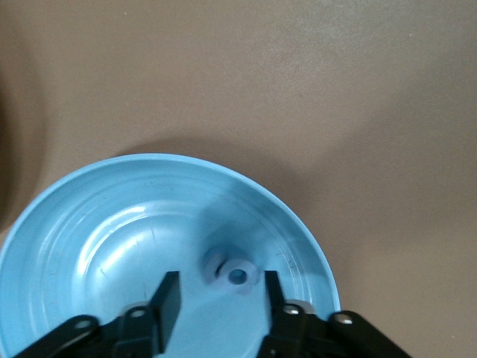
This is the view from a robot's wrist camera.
How far does the hand have to reach forward to get level with the round matte blue plate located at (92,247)?
A: 17 millimetres
B: 29 millimetres
C: 51 millimetres
D: 88 millimetres
Answer: A
Looking at the gripper, is the round matte blue plate off to its left or its right?
A: right
B: left
Answer: B
Which direction, up or down in its own view, must the hand go to point right at the round matte blue plate?
A: up
B: down
Answer: A
